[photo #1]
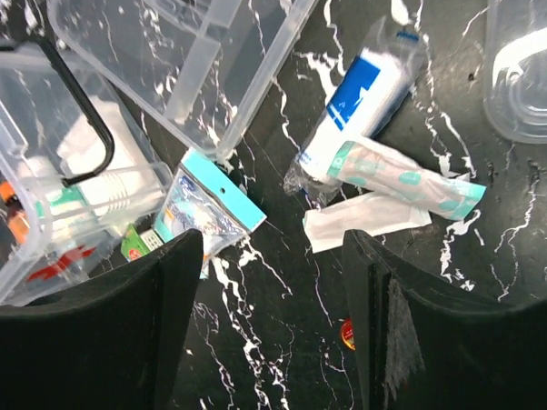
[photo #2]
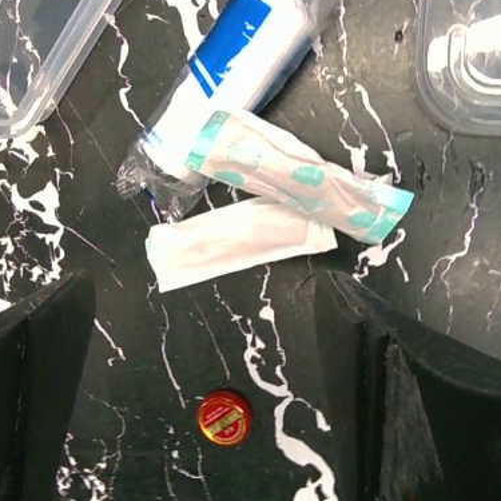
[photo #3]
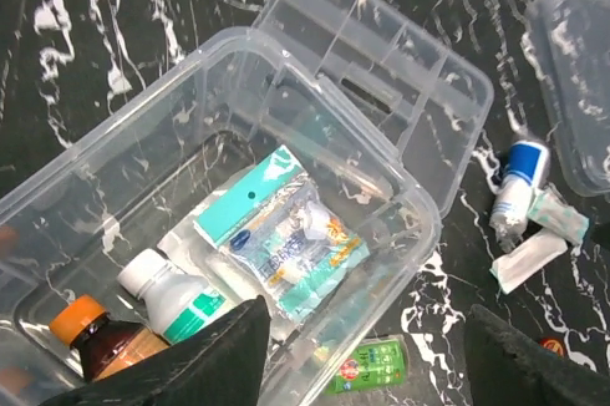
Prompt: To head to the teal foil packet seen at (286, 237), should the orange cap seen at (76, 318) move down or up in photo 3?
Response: up

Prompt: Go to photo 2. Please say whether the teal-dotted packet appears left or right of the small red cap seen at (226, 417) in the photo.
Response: right

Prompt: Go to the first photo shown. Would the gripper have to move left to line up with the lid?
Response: No.

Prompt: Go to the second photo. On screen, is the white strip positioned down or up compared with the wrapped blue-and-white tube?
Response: down

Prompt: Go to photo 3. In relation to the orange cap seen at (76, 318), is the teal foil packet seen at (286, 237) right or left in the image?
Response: right

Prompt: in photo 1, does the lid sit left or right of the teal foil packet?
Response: right

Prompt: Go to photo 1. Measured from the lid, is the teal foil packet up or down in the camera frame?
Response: down

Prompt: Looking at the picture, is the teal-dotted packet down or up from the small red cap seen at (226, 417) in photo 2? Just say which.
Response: up

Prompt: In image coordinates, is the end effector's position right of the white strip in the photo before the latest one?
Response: No.

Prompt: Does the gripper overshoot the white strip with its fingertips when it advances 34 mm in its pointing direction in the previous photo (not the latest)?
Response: No.

